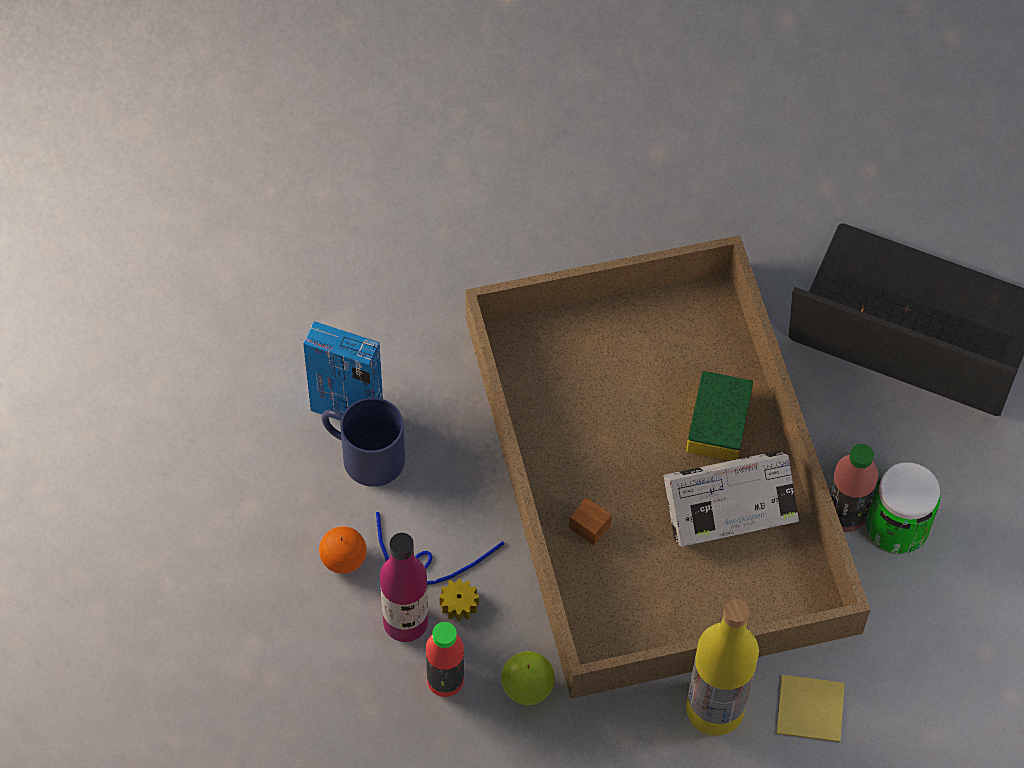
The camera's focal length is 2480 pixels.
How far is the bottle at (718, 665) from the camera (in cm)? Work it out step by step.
Actual size ≈ 7.2 cm
Edges: (695, 661), (753, 673)
Apparent size = √((753 − 695)² + (673 − 661)²) = 59 px
Depth = focal length × actual size / apparent size = 2480 × 7.2 / 59 = 302.6 cm
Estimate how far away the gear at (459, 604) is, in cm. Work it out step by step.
Actual size ≈ 5.8 cm
Edges: (459, 578), (459, 620)
Apparent size = 620 − 578 = 42 px
Depth = focal length × actual size / apparent size = 2480 × 5.8 / 42 = 342.5 cm
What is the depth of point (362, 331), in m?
3.508
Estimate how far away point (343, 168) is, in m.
3.649
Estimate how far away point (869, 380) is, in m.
3.480
